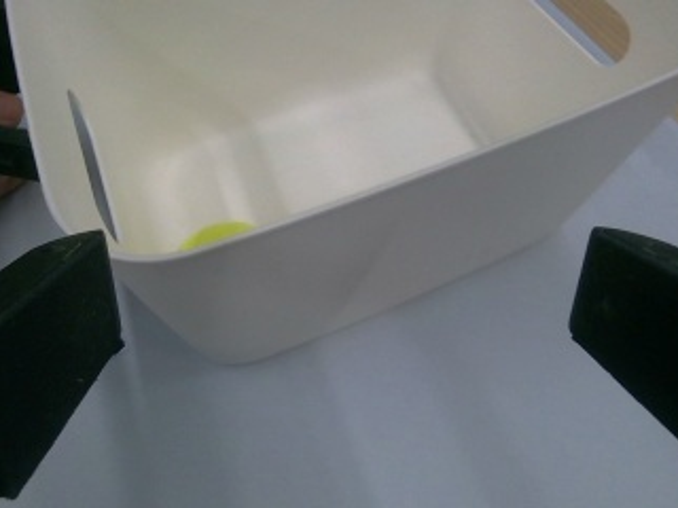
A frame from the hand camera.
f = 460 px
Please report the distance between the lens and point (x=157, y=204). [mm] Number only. 286
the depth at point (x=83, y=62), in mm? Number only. 223
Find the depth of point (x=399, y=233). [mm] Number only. 167
